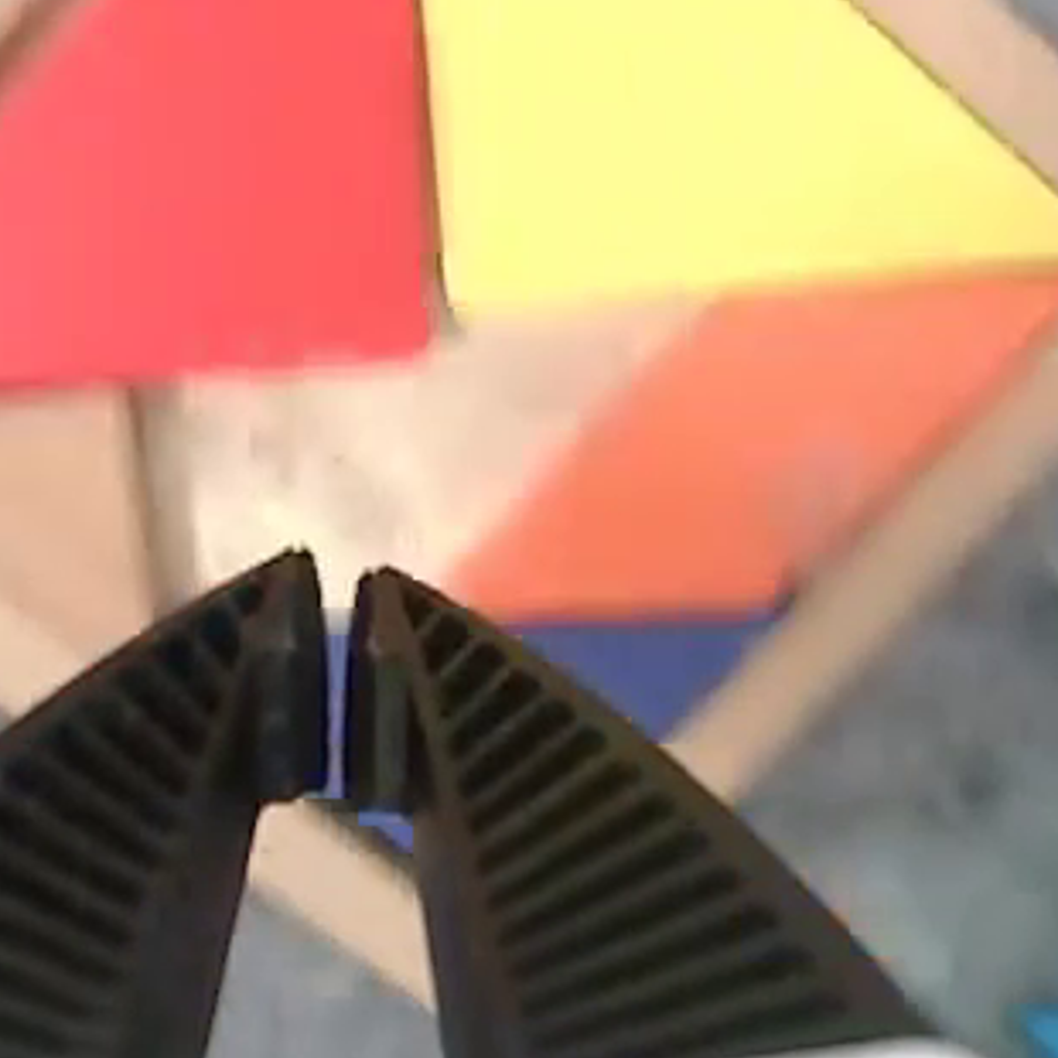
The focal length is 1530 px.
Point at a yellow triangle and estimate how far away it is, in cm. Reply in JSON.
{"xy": [667, 107], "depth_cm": 15.7}
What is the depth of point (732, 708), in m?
0.17
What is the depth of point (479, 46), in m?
0.15
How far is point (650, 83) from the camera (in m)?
0.16
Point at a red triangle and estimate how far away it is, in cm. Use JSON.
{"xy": [189, 189], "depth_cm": 15.5}
